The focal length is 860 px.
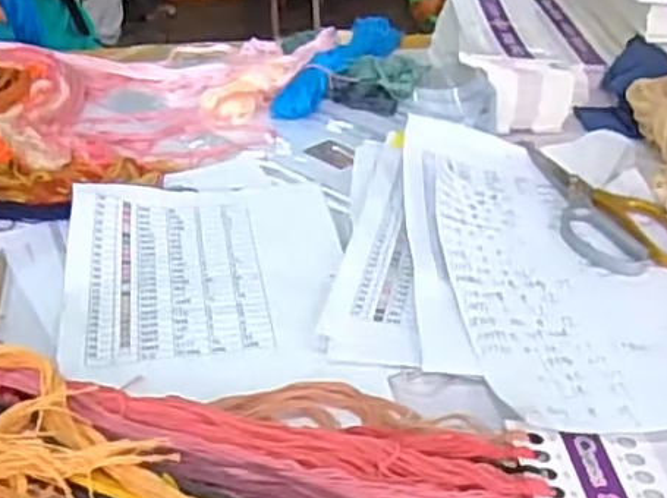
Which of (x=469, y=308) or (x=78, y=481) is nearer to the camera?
(x=78, y=481)

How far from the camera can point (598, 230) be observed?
690 mm

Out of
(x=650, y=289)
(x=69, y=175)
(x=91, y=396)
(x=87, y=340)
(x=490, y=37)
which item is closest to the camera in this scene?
(x=91, y=396)

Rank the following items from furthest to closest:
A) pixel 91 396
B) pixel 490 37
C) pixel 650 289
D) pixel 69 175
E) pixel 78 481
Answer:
pixel 490 37
pixel 69 175
pixel 650 289
pixel 91 396
pixel 78 481

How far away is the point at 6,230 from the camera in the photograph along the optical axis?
26.91 inches

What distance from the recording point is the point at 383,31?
1.038 metres

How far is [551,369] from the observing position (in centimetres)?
54.9

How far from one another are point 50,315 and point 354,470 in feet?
0.852

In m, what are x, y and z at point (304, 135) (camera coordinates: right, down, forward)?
(-0.029, -0.110, 0.839)

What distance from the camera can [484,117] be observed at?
2.728ft

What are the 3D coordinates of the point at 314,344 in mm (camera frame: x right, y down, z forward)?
(-13, 64, 569)

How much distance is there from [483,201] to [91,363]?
0.349 meters

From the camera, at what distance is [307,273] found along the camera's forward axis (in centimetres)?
63.4

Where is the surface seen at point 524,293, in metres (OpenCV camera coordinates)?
(0.137, 0.032, 0.621)

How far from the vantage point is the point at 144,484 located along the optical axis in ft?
1.398

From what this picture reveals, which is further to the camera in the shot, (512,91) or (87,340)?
(512,91)

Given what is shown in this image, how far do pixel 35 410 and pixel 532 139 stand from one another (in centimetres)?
55.2

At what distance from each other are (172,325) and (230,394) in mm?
87

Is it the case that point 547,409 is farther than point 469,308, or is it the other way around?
point 469,308

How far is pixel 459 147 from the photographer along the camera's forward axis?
0.778 m

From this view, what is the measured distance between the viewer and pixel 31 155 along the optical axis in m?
0.747

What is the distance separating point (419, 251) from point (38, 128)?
0.378 meters

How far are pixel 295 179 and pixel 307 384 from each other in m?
0.265
